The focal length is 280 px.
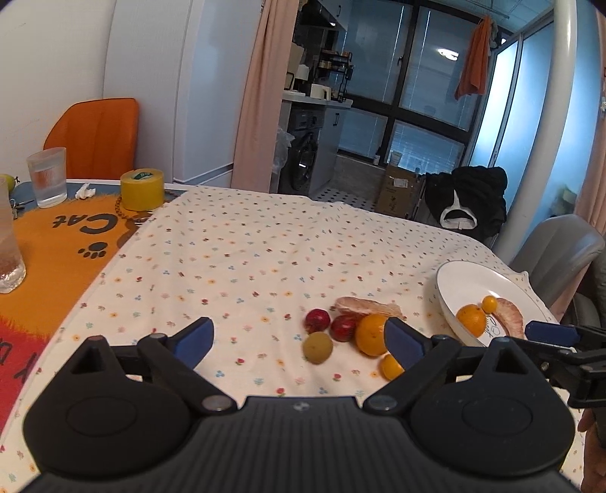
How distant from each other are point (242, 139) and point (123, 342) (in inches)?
43.04

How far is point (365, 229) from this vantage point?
48.1 centimetres

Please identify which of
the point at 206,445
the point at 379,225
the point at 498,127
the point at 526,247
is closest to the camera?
the point at 206,445

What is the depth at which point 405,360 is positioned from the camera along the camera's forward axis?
110 mm

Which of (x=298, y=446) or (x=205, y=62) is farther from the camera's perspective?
(x=205, y=62)

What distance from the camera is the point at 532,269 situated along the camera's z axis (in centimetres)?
96.7

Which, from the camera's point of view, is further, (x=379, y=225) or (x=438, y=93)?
(x=438, y=93)

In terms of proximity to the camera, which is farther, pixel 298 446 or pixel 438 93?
pixel 438 93

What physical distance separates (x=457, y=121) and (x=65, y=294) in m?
2.971

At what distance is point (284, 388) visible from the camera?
211mm

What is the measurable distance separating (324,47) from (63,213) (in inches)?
112.61

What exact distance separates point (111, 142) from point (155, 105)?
201 millimetres

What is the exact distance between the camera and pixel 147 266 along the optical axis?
29.1cm

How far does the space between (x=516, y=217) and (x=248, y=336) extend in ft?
4.545

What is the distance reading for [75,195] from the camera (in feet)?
1.333

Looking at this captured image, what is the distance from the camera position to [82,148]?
0.777 meters

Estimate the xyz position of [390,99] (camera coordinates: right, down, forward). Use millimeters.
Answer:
(893, -1522, 2383)

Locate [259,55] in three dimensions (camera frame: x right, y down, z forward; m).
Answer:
(-0.169, -0.818, 0.946)

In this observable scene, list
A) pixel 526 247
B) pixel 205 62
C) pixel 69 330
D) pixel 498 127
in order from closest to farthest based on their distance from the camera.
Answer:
1. pixel 69 330
2. pixel 205 62
3. pixel 526 247
4. pixel 498 127

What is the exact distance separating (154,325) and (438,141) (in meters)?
2.891

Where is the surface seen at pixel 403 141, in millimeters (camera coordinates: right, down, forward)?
(1036, -1125, 2549)

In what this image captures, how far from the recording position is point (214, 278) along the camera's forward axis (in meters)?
0.310

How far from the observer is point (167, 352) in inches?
3.31
